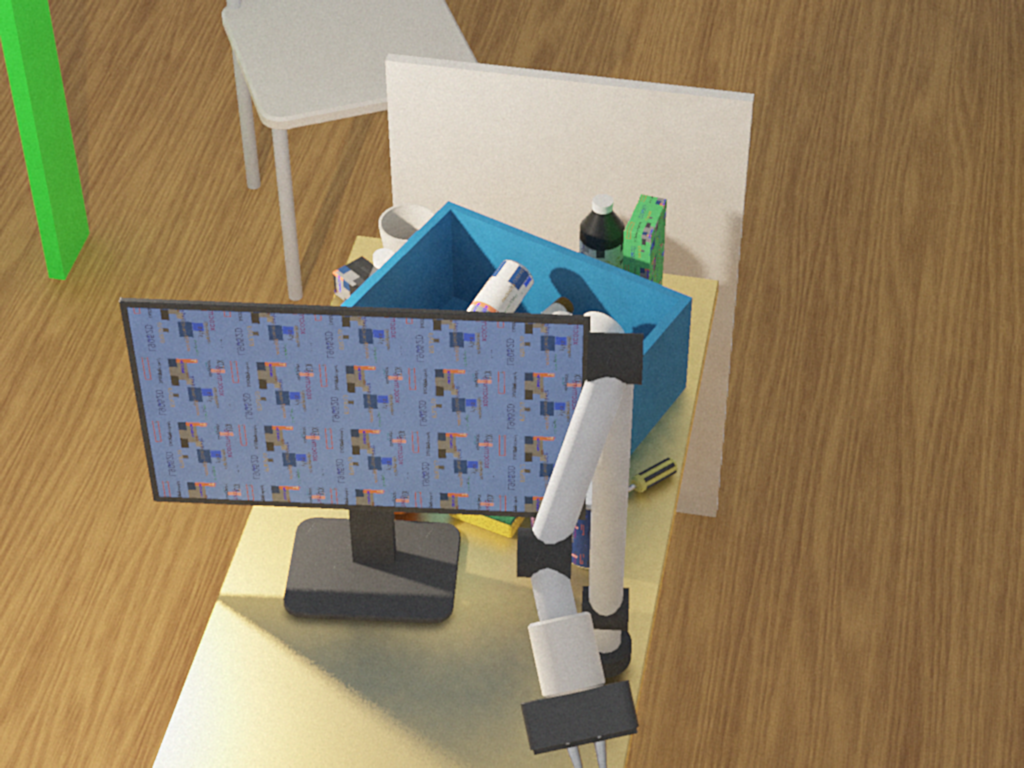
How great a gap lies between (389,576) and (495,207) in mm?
942

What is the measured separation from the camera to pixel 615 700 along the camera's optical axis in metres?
2.284

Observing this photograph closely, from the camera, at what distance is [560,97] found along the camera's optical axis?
3412 mm

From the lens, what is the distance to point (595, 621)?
104.59 inches

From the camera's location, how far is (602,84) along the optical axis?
3.381 m

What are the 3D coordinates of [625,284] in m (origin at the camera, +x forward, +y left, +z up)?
(3.018, -0.157, 0.138)

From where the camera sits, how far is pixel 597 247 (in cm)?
316.0

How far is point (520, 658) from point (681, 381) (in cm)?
53.0

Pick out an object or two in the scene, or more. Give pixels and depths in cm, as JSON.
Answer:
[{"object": "screwdriver", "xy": [653, 475], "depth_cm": 294.1}]

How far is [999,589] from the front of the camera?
12.681ft

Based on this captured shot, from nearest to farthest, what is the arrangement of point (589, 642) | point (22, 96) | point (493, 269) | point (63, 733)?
1. point (589, 642)
2. point (493, 269)
3. point (63, 733)
4. point (22, 96)

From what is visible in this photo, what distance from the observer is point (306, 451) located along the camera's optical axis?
2.695 metres

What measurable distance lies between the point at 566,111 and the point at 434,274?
432mm

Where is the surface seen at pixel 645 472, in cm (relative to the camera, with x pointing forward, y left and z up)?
(294.3, -18.0, -11.9)

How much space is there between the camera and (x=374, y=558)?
2.841 m

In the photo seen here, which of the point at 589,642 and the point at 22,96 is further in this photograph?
the point at 22,96

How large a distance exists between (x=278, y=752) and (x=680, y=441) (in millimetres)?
738

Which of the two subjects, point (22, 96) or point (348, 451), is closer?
point (348, 451)
